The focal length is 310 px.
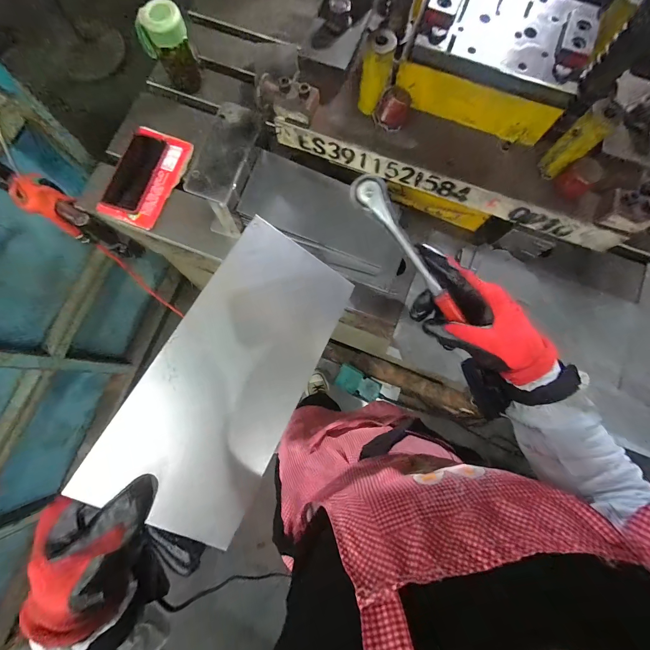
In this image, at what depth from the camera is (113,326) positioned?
1167mm

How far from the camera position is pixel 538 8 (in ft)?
1.403

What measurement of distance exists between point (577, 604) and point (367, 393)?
2.989ft

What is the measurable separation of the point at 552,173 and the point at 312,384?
3.464 feet

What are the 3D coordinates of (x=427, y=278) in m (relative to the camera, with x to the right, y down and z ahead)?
(0.097, -0.044, 0.289)

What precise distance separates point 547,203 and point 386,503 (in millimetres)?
548

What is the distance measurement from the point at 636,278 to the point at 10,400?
1618 millimetres

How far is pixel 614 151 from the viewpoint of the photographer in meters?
0.459

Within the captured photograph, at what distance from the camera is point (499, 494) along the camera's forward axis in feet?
0.731

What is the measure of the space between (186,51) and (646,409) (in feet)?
3.560

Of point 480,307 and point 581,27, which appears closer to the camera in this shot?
point 480,307

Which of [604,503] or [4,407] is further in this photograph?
[4,407]

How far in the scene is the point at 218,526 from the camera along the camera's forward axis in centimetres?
23.6

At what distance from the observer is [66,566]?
0.619 feet

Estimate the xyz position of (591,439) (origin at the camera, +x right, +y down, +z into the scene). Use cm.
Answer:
(27.0, 11.7, 31.1)

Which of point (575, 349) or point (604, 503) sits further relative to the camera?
point (575, 349)

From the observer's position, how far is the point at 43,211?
581 mm

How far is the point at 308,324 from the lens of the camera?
0.291 meters

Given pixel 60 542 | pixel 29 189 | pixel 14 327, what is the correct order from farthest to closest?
pixel 14 327 → pixel 29 189 → pixel 60 542

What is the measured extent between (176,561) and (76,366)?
113.9 centimetres

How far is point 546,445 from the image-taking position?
32.5 centimetres

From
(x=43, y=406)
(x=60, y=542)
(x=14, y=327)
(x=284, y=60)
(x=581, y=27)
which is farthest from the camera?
(x=43, y=406)

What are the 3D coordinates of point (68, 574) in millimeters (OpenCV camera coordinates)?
(-158, 154, 189)
